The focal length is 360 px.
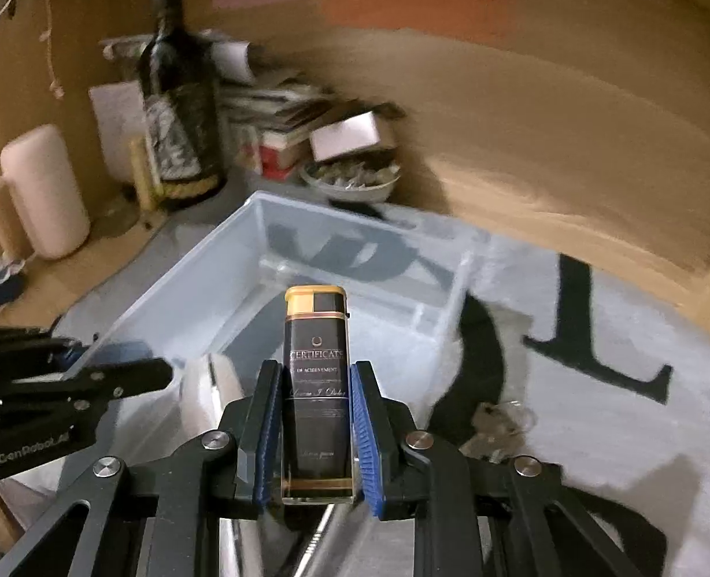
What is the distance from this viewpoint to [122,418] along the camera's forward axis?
0.19 meters

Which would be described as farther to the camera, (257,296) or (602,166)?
(602,166)

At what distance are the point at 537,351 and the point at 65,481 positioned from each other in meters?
0.35

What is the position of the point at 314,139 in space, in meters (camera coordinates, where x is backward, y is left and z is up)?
(-0.351, 0.040, 0.157)

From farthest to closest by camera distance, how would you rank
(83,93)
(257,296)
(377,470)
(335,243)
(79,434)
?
(83,93) > (257,296) > (335,243) > (79,434) > (377,470)

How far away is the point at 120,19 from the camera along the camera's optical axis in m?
0.29

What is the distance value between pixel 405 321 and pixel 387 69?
27.8cm

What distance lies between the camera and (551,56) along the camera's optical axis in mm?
259

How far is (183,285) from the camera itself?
200 millimetres

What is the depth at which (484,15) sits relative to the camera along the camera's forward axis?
0.858 ft

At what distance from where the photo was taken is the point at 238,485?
6.5 cm

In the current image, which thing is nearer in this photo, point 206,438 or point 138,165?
point 206,438

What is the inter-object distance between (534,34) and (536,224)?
21.3 centimetres

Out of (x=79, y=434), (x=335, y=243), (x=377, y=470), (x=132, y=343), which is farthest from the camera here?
(x=335, y=243)

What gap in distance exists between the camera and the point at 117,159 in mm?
375

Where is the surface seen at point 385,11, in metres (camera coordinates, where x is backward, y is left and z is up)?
(-0.298, -0.043, 0.296)

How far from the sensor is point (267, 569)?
5.31 inches

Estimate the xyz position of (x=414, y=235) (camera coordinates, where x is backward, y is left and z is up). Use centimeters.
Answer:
(-22.5, -3.8, 3.4)

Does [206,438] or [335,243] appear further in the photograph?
[335,243]

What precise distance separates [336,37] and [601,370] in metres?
0.43

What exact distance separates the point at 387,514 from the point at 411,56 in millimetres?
397

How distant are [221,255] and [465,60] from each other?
307mm

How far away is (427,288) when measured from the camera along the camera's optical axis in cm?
24.7
